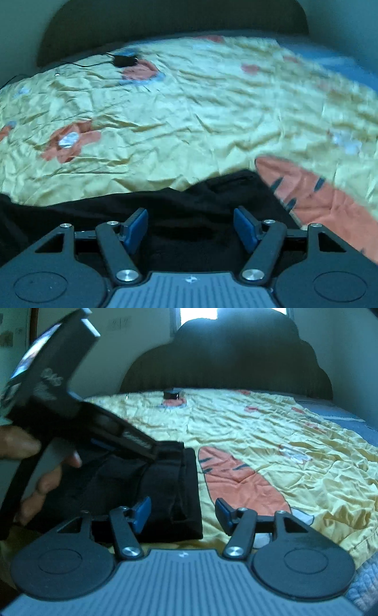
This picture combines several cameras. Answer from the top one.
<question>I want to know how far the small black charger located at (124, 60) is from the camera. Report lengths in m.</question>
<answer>0.527 m</answer>
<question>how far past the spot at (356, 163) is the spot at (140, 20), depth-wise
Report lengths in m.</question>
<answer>0.703 m</answer>
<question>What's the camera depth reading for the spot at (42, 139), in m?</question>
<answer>0.278 m</answer>
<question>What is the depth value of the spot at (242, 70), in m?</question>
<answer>0.480 m</answer>
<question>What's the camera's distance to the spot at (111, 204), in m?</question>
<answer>0.164 m</answer>
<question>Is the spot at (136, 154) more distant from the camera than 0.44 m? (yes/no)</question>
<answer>no</answer>
